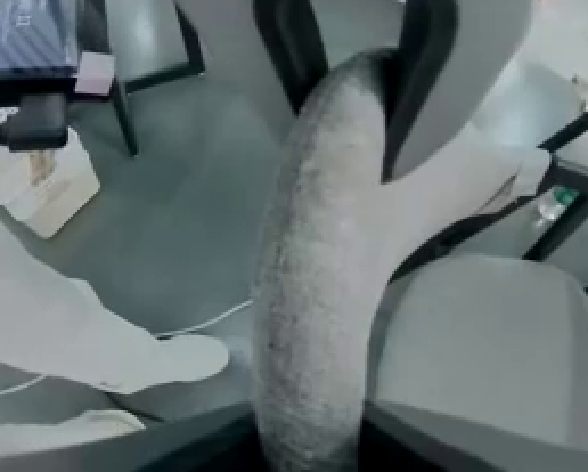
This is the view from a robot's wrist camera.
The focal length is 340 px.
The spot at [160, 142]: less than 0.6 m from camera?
no
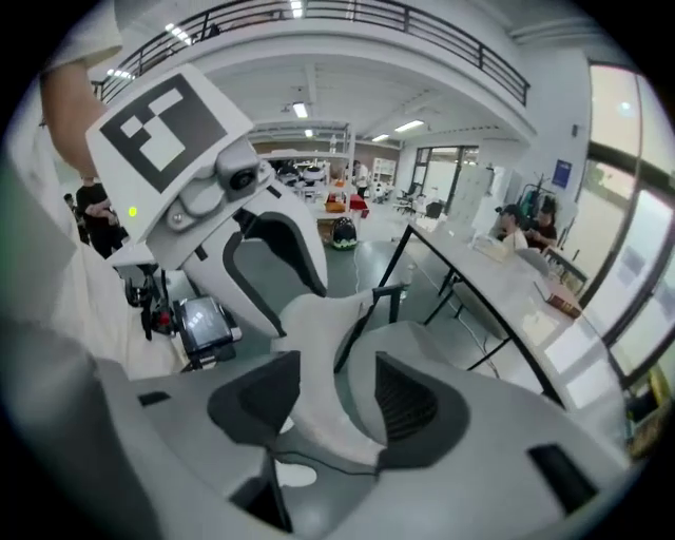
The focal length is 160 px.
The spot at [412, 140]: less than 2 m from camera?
no
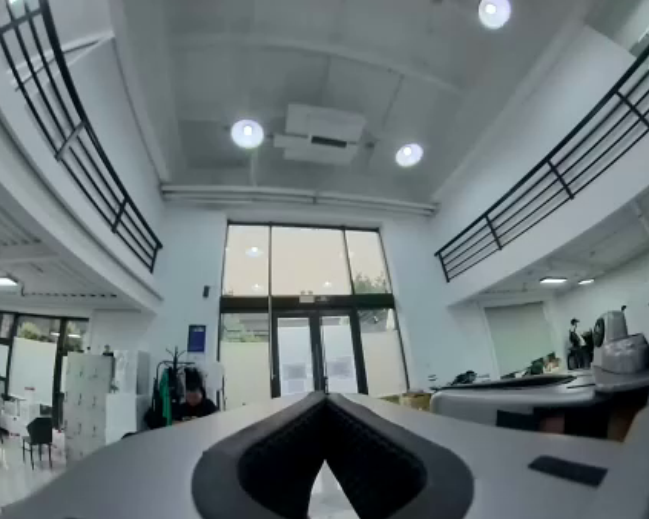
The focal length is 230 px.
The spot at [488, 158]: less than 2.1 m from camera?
no
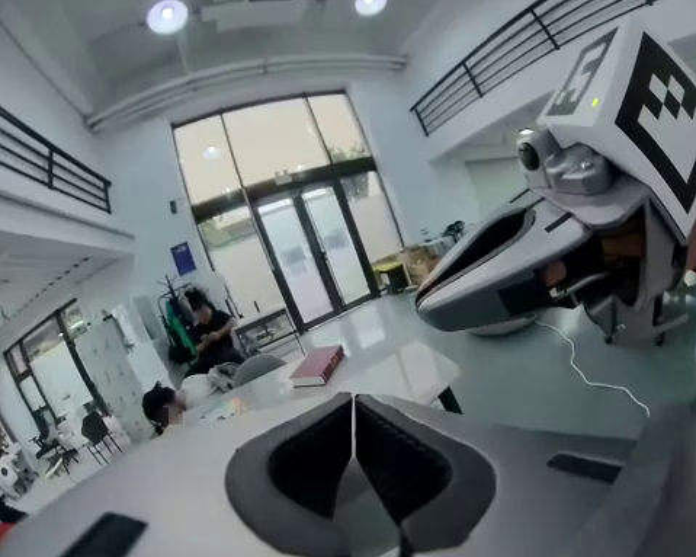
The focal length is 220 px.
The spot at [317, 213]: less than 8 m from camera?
yes
